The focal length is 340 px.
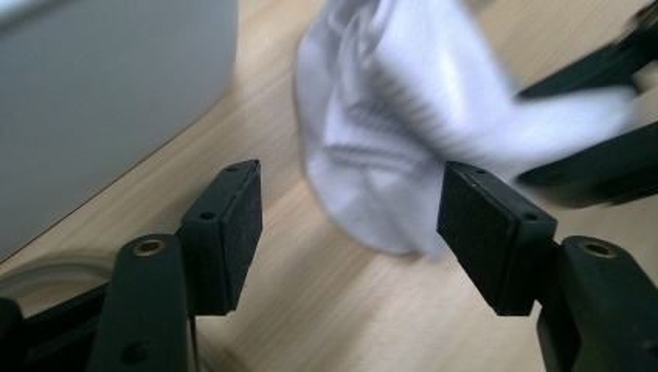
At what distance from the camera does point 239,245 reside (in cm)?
8.1

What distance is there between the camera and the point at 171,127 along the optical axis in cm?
11.5

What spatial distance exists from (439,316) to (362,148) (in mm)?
70

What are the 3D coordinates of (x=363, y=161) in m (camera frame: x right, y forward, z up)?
(0.012, 0.115, 0.008)

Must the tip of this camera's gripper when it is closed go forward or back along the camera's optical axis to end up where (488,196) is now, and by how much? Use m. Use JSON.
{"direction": "back", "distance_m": 0.034}

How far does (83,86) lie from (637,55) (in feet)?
0.48

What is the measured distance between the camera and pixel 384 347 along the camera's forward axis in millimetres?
118

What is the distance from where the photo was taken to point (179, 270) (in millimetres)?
61

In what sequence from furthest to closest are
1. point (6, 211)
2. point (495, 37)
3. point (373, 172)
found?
point (495, 37), point (373, 172), point (6, 211)

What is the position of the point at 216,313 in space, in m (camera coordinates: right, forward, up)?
(-0.025, 0.075, -0.029)

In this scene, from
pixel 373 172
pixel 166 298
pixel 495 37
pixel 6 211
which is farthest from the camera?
pixel 495 37

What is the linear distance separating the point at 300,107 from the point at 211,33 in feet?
0.17

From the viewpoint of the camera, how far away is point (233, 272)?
7.7 centimetres

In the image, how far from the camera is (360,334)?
0.12 m

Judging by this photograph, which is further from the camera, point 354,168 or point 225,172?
point 354,168

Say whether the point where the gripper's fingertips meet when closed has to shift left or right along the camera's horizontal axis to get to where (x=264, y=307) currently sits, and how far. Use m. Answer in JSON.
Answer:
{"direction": "left", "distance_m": 0.032}

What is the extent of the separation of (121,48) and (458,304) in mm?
131

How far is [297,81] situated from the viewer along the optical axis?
0.456ft

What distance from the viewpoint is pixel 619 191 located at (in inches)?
3.79

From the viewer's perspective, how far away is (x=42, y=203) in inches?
3.59

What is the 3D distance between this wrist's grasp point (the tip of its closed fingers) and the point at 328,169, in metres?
0.02

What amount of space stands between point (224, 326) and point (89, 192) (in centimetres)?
6.1

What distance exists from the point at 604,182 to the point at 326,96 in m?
0.09

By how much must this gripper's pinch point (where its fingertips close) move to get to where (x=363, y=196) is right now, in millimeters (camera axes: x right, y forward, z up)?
(3, 16, -2)

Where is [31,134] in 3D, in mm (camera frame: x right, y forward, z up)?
(-60, 68, 11)

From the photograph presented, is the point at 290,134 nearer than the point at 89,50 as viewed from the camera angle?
No

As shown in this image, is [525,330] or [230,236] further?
[525,330]
